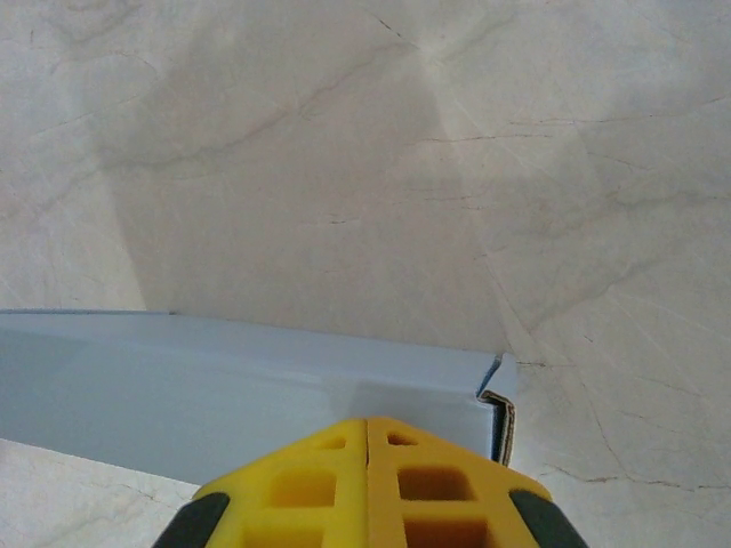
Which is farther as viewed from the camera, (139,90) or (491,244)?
(139,90)

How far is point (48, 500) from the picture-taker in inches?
11.47

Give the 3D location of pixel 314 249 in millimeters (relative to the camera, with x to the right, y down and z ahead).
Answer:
(-25, -15, 250)

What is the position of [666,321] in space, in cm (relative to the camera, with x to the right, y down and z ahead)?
(13.3, 2.0, 19.3)

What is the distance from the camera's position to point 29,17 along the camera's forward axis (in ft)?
1.15

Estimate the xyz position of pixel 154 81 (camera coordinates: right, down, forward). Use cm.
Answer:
(-14.0, -13.2, 30.2)

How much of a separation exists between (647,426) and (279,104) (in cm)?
25.2

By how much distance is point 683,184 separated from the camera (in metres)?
0.20

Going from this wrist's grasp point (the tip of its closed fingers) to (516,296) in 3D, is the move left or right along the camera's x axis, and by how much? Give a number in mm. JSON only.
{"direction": "right", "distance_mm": 73}

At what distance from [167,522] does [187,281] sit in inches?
5.60

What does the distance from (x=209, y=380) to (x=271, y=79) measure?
22.0 cm

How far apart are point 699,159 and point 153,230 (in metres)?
0.30

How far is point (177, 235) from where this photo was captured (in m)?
0.28

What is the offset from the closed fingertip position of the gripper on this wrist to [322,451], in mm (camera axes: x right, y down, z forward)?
(-8, -6, -18)

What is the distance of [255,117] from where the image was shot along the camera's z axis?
0.27 meters

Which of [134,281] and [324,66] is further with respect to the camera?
[134,281]

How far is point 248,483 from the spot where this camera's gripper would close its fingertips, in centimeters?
3.3

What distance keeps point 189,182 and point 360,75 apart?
0.12 m

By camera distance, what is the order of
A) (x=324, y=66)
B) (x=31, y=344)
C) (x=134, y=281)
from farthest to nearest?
(x=134, y=281) → (x=324, y=66) → (x=31, y=344)

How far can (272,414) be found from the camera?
101mm

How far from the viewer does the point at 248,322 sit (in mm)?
255

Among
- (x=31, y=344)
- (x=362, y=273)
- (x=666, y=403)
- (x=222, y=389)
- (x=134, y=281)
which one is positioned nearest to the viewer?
(x=222, y=389)

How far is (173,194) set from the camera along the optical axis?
286 millimetres

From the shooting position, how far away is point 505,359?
0.681 ft

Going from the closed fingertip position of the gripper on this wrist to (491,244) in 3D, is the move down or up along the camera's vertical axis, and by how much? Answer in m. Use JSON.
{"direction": "up", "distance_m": 0.050}

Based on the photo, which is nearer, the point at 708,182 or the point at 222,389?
the point at 222,389

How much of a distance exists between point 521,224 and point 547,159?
0.03 m
